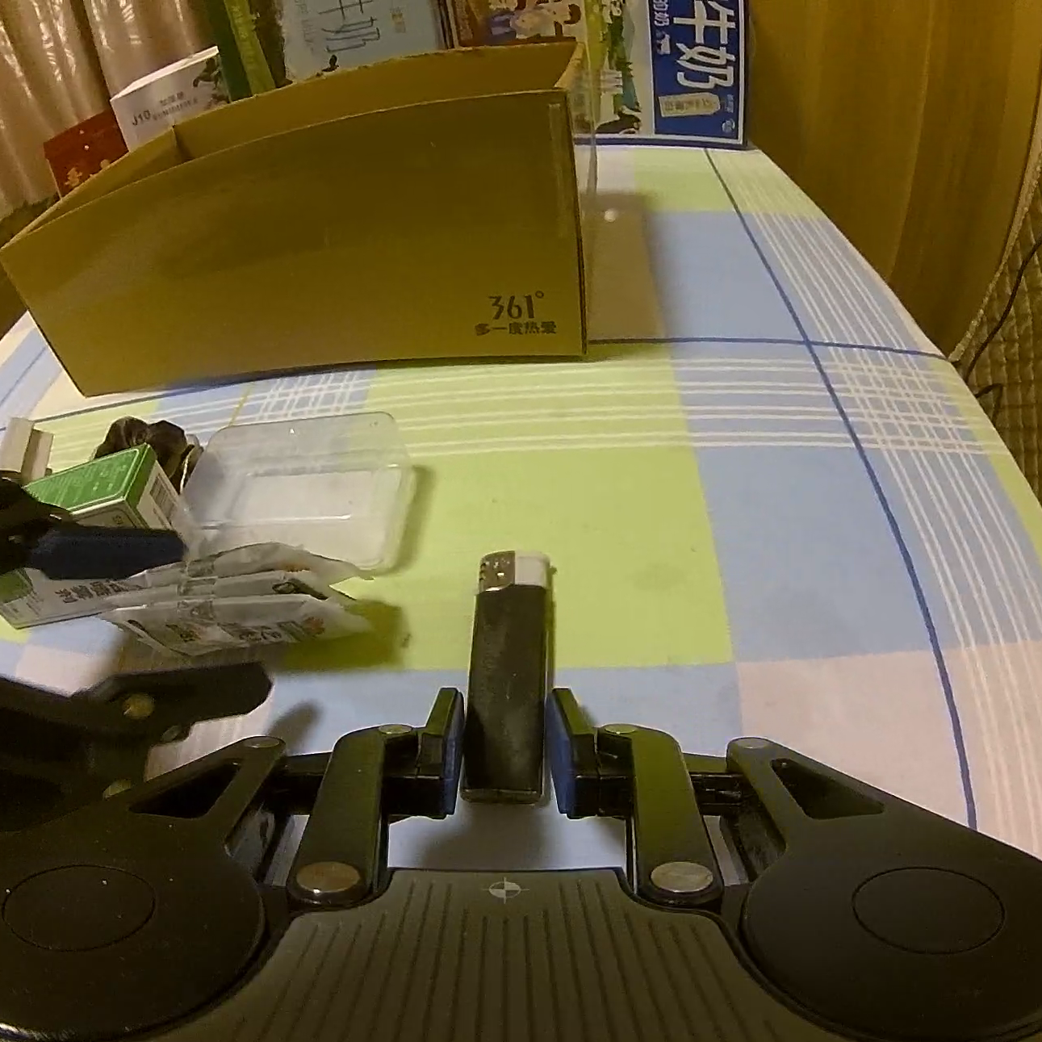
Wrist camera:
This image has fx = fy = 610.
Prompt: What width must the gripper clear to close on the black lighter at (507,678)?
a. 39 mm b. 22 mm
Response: b

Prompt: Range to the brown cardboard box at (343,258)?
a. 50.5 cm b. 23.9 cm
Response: b

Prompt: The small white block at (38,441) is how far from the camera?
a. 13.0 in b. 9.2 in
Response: b

